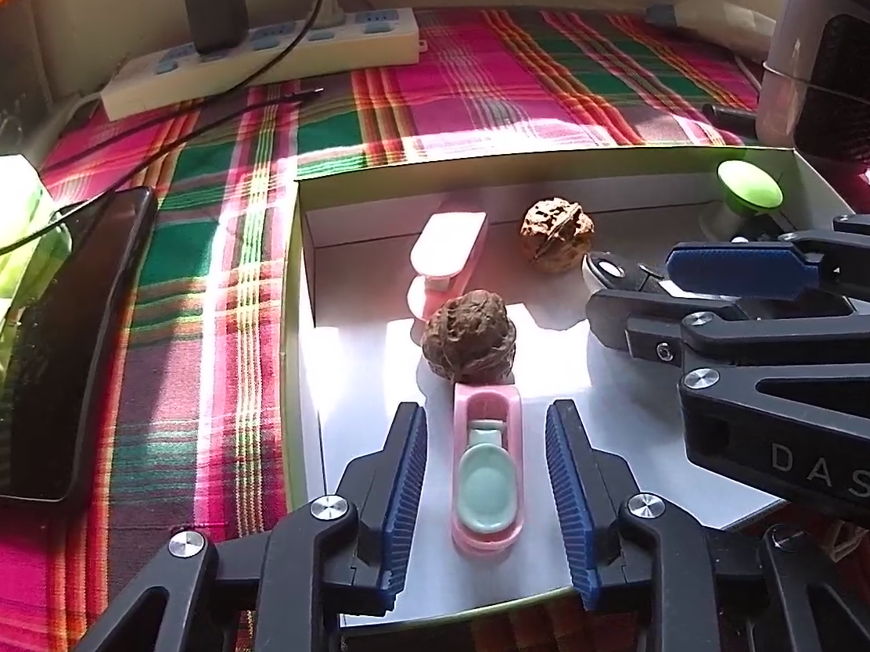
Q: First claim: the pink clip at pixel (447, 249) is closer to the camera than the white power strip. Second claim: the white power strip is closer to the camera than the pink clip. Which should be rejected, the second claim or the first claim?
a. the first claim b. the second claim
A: b
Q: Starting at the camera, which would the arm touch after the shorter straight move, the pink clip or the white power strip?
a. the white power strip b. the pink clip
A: b
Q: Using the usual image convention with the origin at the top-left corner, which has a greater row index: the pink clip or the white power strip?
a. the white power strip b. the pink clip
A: b
